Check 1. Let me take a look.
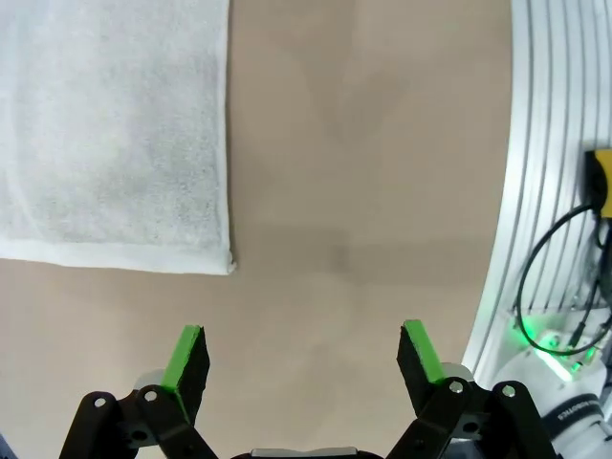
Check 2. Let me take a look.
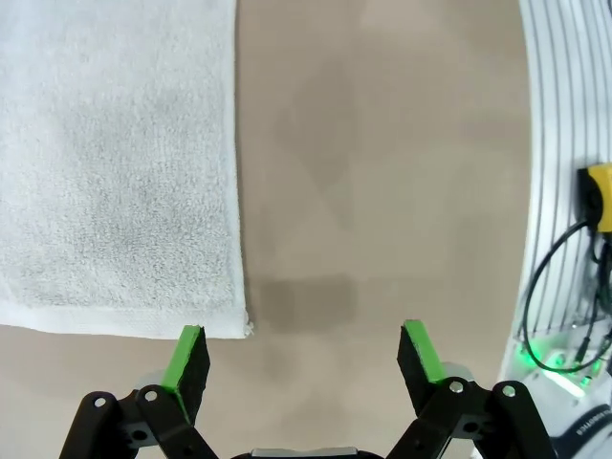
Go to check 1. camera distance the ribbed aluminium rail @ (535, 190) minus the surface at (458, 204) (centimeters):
13.1
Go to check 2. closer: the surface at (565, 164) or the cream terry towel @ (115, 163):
cream terry towel @ (115, 163)
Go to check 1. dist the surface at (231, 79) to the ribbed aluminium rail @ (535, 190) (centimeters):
34.6
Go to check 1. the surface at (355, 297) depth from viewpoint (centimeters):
22.7
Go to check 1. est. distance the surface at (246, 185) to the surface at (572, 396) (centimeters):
42.8
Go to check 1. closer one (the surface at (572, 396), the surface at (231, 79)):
surface at (231, 79)
